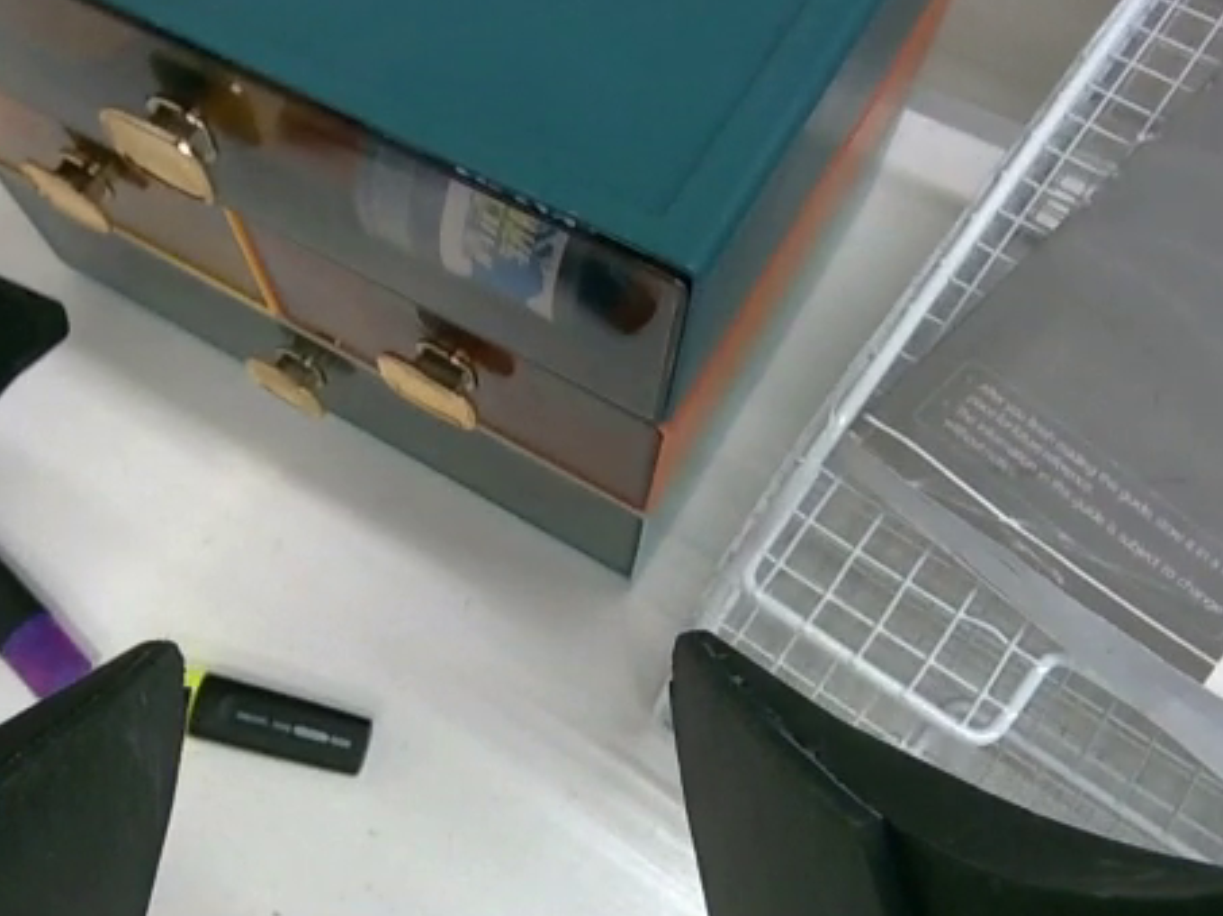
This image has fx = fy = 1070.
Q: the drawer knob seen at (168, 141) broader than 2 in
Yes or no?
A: No.
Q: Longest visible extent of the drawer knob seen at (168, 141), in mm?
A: Maybe 36 mm.
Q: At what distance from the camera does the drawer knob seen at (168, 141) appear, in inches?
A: 12 in.
